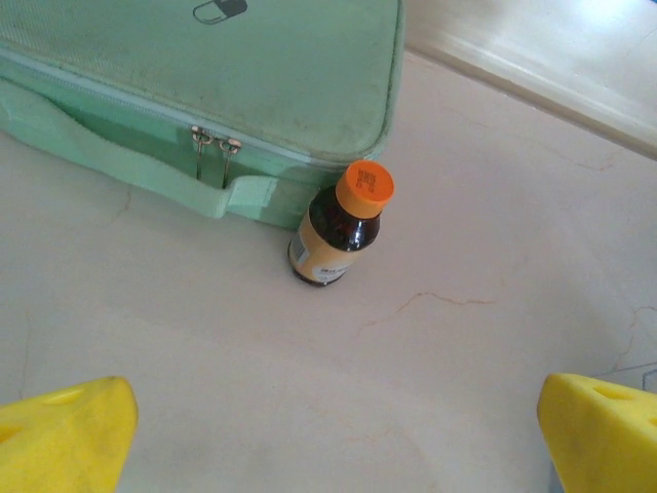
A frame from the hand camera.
**What distance is the mint-green zip pouch seen at x=206, y=72 from the camera at in mm? Return JSON.**
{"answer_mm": 230}

**Work out how far the small brown bottle seen at x=339, y=227 is from the camera's viewpoint. In mm, please. Return JSON.**
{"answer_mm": 228}

**Camera-to-point at x=99, y=251 range in mm? Return JSON.**
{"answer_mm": 251}

**I'd like to know the distance between the mint-green zip pouch seen at x=206, y=72 and the point at x=97, y=48. In mm, please. Return JSON.**
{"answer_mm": 56}

